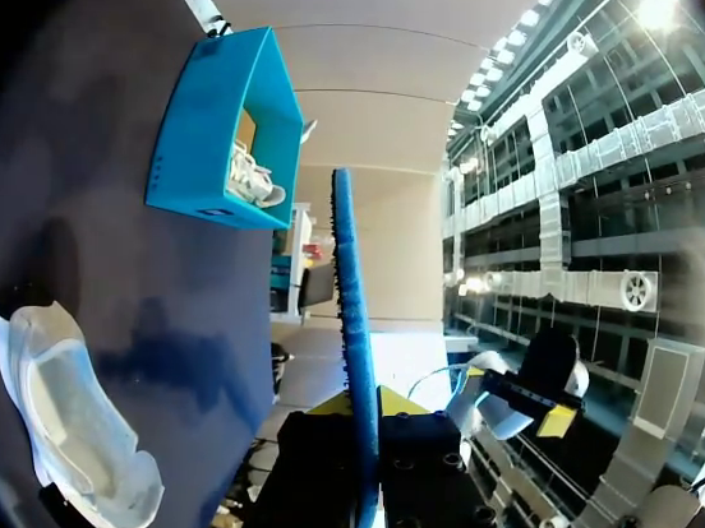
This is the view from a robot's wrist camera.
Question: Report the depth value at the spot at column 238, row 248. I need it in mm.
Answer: The distance between the lens and the spot at column 238, row 248 is 653 mm.

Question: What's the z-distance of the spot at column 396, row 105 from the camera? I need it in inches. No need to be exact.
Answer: From the lens, the spot at column 396, row 105 is about 82 in away.

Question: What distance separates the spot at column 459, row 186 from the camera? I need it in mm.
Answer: The spot at column 459, row 186 lies at roughly 7154 mm from the camera.

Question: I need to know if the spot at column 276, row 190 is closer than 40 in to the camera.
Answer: Yes

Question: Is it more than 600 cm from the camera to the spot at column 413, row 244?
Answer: No

